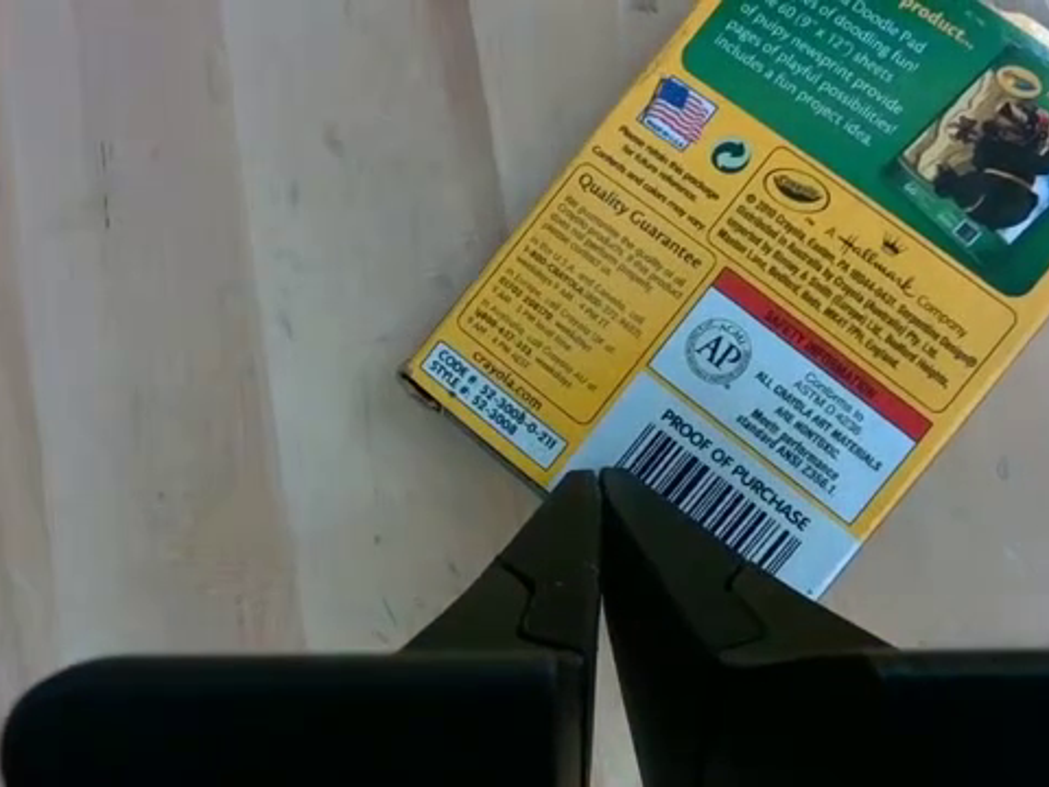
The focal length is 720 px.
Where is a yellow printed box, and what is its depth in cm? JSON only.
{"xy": [866, 171], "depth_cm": 10.0}
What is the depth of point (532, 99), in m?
0.115
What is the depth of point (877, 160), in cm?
10.0
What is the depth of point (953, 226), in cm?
9.8
